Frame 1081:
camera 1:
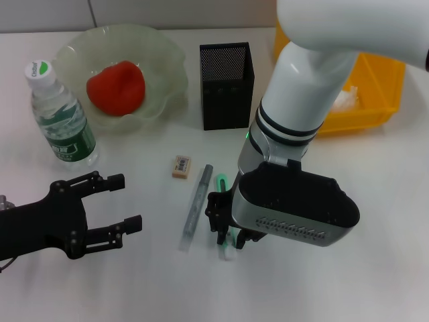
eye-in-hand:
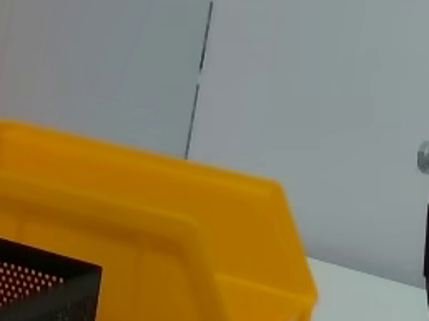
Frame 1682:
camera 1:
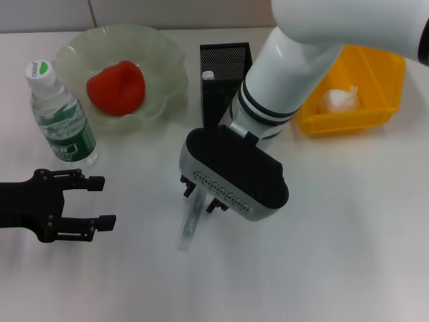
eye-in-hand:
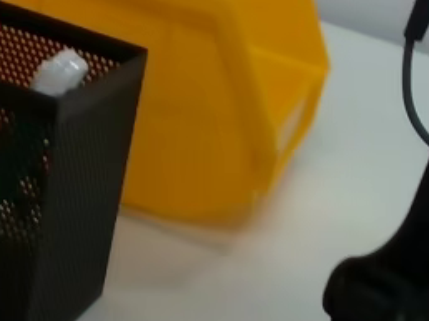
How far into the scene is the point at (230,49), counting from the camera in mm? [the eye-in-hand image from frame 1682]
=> 441
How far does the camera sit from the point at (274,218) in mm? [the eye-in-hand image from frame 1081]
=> 572
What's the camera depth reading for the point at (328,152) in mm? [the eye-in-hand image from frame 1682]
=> 616
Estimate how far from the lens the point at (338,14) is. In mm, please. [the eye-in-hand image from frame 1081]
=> 912
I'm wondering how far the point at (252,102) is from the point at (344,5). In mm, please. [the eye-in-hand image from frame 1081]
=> 125
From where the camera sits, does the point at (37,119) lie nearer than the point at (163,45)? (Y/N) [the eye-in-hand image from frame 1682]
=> Y
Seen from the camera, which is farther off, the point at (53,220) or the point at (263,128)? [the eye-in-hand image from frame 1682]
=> point at (263,128)
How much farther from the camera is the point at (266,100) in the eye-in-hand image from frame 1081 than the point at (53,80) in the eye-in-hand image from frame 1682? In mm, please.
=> 630
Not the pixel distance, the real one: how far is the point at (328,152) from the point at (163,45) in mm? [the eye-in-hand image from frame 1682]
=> 194
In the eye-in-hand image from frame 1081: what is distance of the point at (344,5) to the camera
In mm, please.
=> 909
